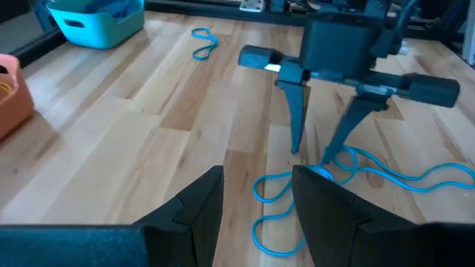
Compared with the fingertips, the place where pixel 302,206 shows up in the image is lower.
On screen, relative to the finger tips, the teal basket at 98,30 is higher.
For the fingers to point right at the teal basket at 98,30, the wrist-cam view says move up.
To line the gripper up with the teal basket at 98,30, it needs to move 23.2 cm to the left.
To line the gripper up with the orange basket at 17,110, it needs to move 24.6 cm to the left.
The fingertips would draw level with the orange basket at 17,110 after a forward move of 14.9 cm.
